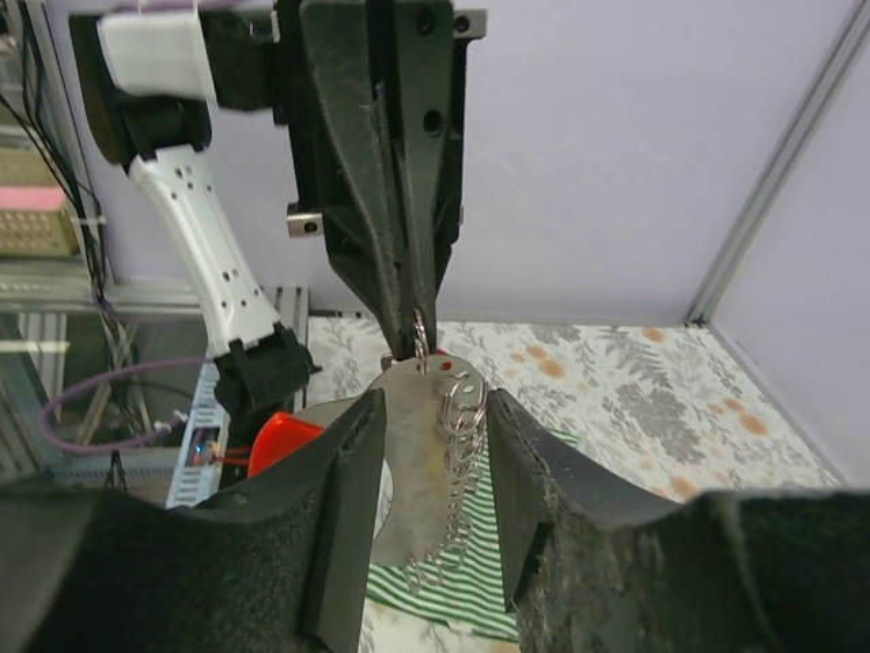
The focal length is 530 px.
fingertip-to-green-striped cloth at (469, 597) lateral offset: 1 inch right
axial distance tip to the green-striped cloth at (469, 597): 2 inches
